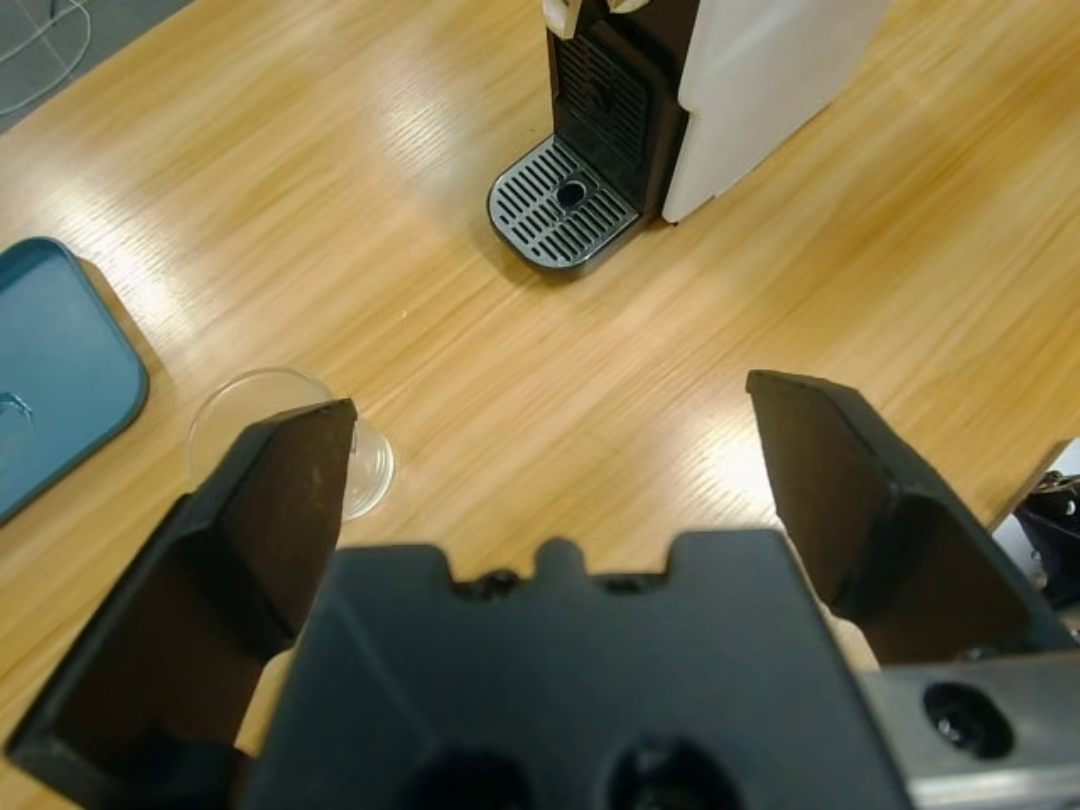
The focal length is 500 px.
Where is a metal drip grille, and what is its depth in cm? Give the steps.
Position in the image: (557, 211)
Endpoints: (512, 167), (597, 252)
Size in the image = sqrt((597 - 512)^2 + (252 - 167)^2) = 120 px
Real size: about 8.1 cm
Distance = focal length * real size / size in the image = 500 * 8.1 / 120 = 33.8 cm
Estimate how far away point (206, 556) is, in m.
0.072
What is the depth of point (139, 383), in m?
0.316
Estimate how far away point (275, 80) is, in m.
0.377
